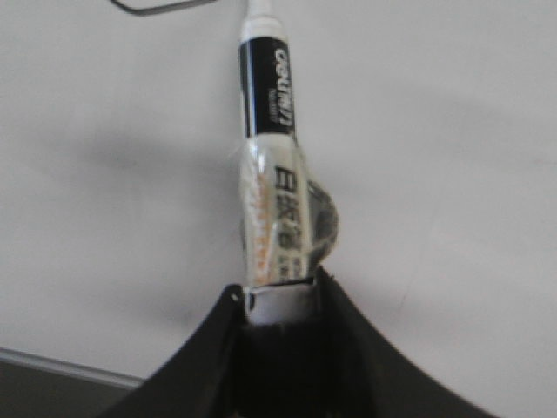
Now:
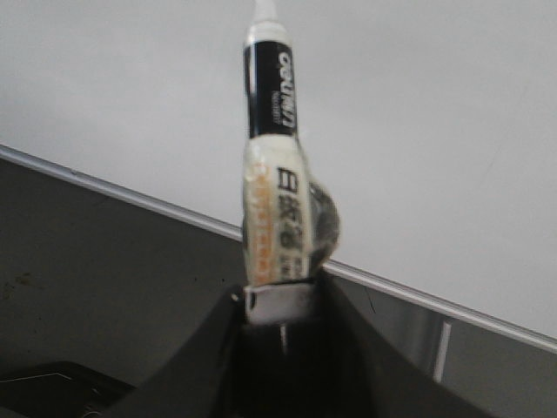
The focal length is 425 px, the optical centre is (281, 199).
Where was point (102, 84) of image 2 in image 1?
out of view
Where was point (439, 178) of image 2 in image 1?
hidden
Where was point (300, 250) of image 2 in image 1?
moved
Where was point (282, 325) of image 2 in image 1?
moved
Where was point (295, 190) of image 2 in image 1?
moved
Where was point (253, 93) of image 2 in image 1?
moved
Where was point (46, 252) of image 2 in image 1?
out of view
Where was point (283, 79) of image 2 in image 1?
moved
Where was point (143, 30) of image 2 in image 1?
out of view
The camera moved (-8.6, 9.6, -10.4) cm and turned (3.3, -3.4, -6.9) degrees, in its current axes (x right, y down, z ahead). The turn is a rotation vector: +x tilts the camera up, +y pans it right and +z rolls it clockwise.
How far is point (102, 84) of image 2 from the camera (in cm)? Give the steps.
Same point in image 1: out of view, so can't triangulate
Depth by eye: about 37.0 cm
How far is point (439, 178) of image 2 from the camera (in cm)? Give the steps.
Same point in image 1: hidden, so can't triangulate
Depth by eye: about 33.5 cm
